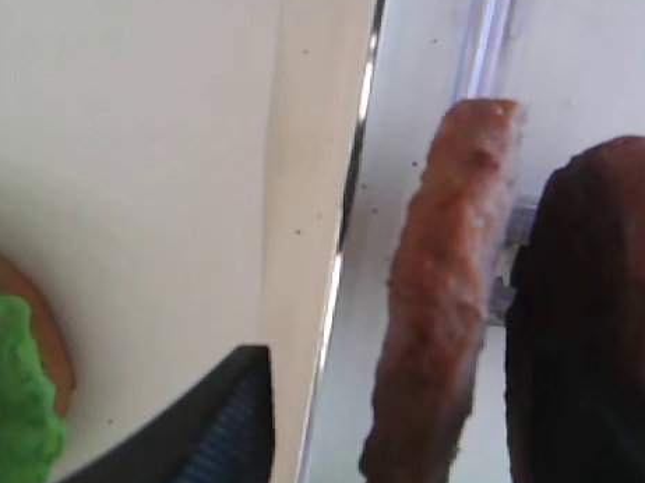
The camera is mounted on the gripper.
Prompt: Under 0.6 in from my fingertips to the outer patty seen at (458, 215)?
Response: no

